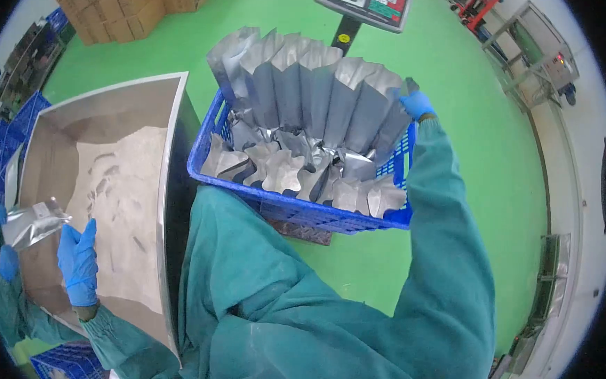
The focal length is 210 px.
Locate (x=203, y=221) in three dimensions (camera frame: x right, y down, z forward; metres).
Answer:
(-0.205, 0.067, 0.407)

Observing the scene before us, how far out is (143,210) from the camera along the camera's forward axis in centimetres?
73.5

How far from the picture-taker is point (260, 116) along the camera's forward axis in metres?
0.576

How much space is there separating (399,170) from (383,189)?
4.20 inches

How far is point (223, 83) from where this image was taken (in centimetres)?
45.1

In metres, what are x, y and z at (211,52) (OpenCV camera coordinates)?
(-0.211, -0.323, 0.396)

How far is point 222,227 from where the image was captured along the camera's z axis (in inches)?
15.89

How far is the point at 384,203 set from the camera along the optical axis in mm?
740

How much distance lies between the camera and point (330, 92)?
495mm

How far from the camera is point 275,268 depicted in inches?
16.71

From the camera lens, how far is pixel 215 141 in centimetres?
53.5

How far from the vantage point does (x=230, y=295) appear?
0.402m

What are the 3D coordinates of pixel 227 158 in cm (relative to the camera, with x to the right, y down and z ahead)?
(-24.3, -9.9, 65.5)

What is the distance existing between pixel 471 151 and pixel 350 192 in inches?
50.36
